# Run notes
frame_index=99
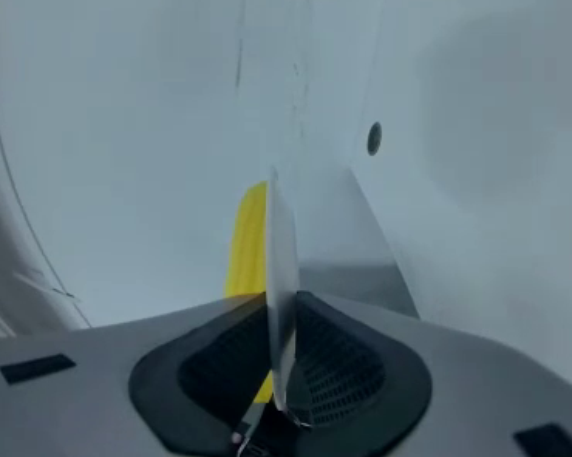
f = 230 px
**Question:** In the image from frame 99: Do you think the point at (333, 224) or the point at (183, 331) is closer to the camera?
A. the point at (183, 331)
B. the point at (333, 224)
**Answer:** A

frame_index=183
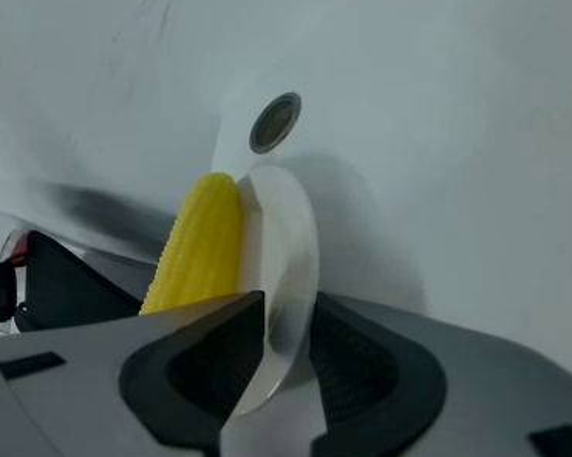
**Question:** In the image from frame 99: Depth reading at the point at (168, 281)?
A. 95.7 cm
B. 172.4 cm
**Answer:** A

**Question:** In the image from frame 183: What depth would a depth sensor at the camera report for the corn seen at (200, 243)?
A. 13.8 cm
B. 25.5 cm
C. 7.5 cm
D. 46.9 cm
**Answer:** A

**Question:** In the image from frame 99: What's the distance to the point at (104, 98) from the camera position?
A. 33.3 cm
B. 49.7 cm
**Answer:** B

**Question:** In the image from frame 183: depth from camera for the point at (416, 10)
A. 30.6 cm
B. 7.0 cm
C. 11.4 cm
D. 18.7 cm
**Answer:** C

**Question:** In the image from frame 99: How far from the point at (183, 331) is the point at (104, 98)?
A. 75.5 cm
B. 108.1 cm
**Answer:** A

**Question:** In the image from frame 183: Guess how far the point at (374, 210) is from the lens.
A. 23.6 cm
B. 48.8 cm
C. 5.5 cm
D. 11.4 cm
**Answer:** D

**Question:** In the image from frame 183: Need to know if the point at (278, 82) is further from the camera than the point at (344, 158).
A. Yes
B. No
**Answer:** A

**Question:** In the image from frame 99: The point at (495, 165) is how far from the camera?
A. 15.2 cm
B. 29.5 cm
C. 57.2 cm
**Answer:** A

